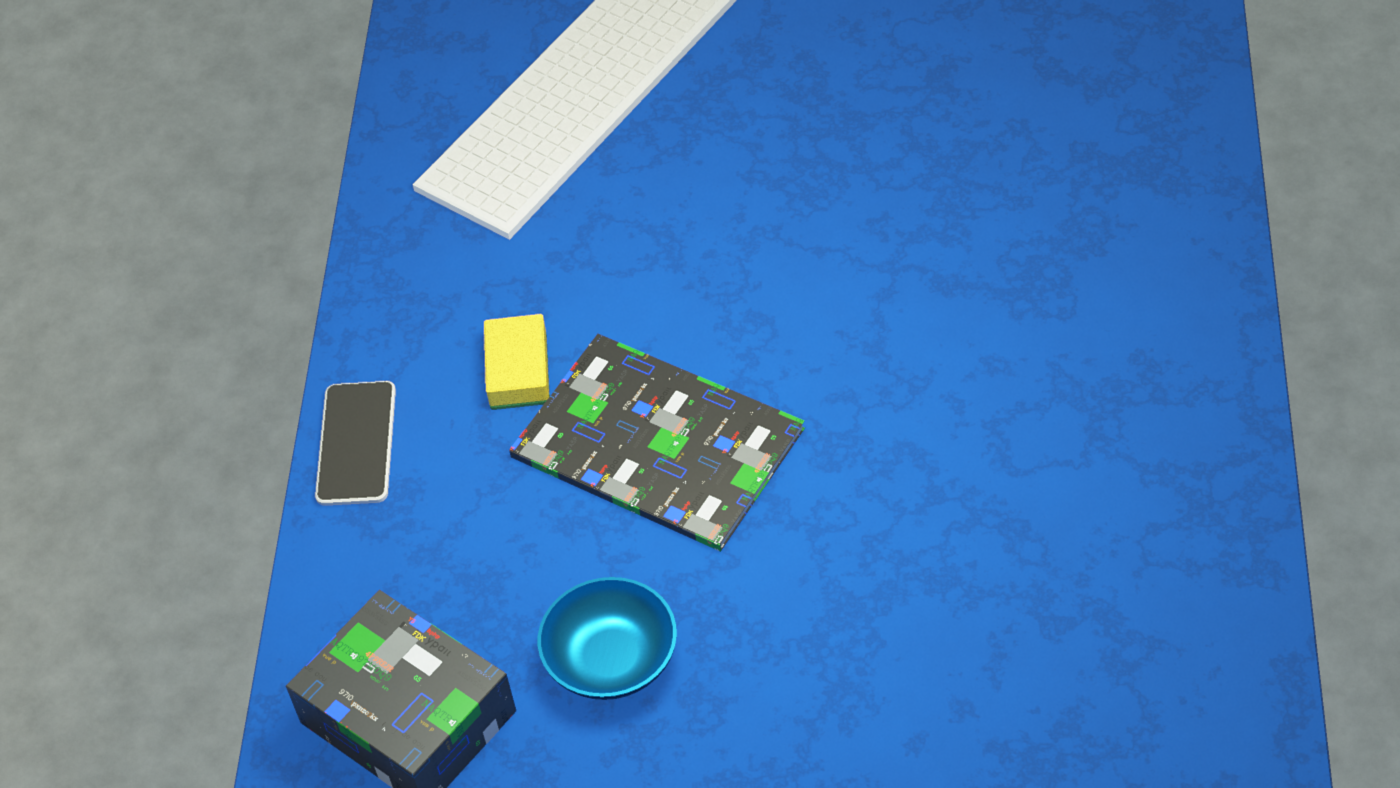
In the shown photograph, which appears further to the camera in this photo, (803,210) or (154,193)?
(154,193)

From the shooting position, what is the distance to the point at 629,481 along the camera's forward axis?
247.8cm

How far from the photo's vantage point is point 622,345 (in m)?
2.580

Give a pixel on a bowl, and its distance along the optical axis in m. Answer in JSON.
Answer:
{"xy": [607, 638], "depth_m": 2.382}

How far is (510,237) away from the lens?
2.692 m

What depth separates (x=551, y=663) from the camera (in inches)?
92.64

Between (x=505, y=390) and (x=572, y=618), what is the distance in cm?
26.7

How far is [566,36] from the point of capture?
2846mm

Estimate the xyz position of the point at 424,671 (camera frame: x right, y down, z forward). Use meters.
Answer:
(-0.246, 0.248, 2.302)

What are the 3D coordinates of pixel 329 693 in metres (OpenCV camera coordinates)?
(-0.330, 0.267, 2.296)

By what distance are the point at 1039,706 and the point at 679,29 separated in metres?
0.925

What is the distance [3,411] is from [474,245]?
136.7cm

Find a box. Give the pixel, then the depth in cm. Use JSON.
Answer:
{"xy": [402, 696], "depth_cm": 228.8}

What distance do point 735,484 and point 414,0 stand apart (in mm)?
789

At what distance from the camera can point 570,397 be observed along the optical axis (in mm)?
2546

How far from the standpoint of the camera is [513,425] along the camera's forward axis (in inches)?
100.25

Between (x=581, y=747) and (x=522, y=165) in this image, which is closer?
(x=581, y=747)

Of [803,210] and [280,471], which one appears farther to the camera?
[280,471]

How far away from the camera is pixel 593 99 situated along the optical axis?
278.8cm
